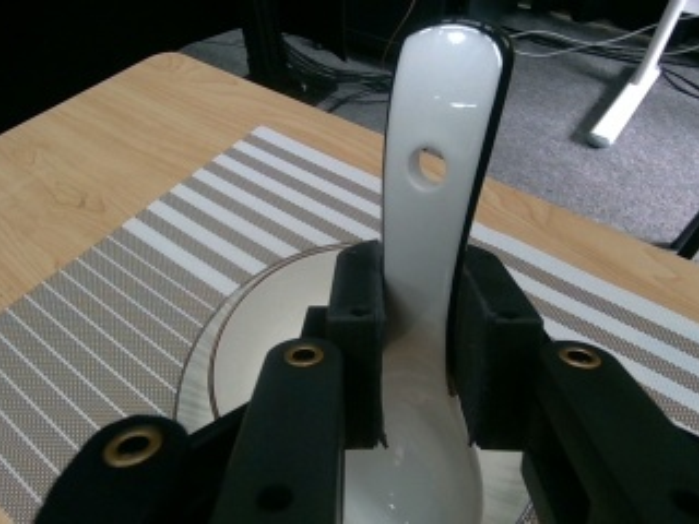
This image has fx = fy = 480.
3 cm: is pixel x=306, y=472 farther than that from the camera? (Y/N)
Y

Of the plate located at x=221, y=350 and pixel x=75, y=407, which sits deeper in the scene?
Pixel x=75, y=407

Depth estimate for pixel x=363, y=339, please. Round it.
8 cm

